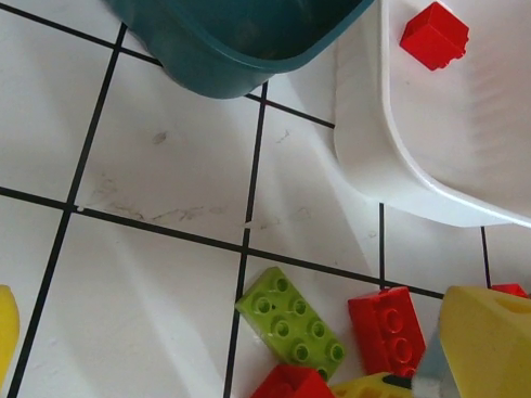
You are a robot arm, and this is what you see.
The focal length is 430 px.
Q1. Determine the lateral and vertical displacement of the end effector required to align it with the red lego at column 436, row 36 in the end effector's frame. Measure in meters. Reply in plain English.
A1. To aim the arm at the red lego at column 436, row 36, jog it 0.168 m to the right and 0.003 m up.

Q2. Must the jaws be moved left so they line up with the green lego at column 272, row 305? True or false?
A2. False

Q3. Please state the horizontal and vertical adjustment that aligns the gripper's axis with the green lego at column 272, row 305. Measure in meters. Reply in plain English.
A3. To center the green lego at column 272, row 305 on the tool axis, the gripper moves 0.026 m to the right and 0.104 m down.

